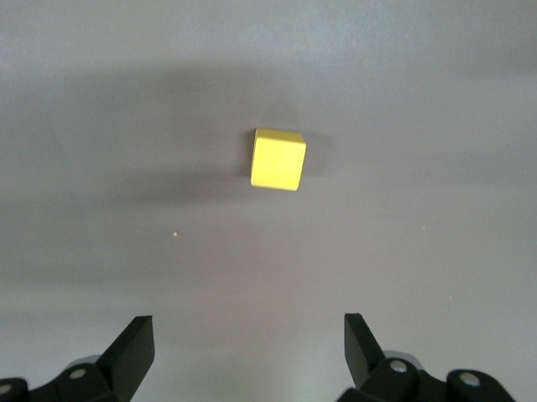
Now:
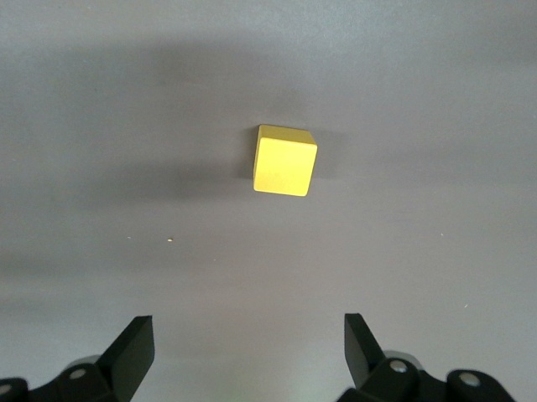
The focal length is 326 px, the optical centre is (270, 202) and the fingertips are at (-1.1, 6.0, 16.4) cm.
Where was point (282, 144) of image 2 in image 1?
[275, 142]
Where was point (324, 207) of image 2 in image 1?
[315, 202]
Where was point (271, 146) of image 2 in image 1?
[265, 145]
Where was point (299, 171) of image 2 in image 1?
[291, 167]
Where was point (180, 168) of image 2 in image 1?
[186, 168]
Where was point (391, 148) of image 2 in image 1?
[374, 149]
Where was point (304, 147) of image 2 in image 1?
[294, 146]
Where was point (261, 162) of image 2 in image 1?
[257, 159]
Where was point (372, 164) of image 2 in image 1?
[358, 163]
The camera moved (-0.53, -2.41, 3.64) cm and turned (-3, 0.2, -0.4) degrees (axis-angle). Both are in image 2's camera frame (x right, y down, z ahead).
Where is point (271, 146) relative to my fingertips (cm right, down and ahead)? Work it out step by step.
Match in image 1: (265, 145)
Lens distortion: small
With the camera's turn undone = (265, 145) rotated by (3, -0.2, 0.4) degrees = (264, 127)
Disparity in y = 127 − 146 = -19 px
Pixels from centre = 127 − 202 = -75 px
Depth = (focal length × move down − pixels from centre × move ahead) / disparity = (326 × (-2.41) − (-75) × 3.64) / (-19) = (-785.66 − (-273)) / (-19) = -512.66 / (-19) = 27.0 cm
Right of the camera = (x − centre x) × depth / focal length = (271 − 270) × 27.0 / 326 = 0.1 cm
Down from the camera = (y − centre y) × depth / focal length = (146 − 202) × 27.0 / 326 = -4.6 cm
From the fingertips = (right, down, depth) − fingertips = (0.1, -4.6, 27.0) − (-1.1, 6.0, 16.4) = (1.2, -10.6, 10.6) cm
Would the fingertips close on that exact spot? no
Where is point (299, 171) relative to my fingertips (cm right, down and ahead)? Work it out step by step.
Match in image 1: (291, 167)
Lens distortion: small
With the camera's turn undone = (291, 167) rotated by (3, -0.2, 0.4) degrees = (290, 150)
Disparity in y = 150 − 171 = -21 px
Pixels from centre = 150 − 202 = -52 px
Depth = (focal length × move down − pixels from centre × move ahead) / disparity = (326 × (-2.41) − (-52) × 3.64) / (-21) = (-785.66 − (-189.28)) / (-21) = -596.38 / (-21) = 28.4 cm
Right of the camera = (x − centre x) × depth / focal length = (299 − 270) × 28.4 / 326 = 2.5 cm
Down from the camera = (y − centre y) × depth / focal length = (171 − 202) × 28.4 / 326 = -2.7 cm
From the fingertips = (right, down, depth) − fingertips = (2.5, -2.7, 28.4) − (-1.1, 6.0, 16.4) = (3.6, -8.7, 12.0) cm
Would the fingertips close on that exact spot? no
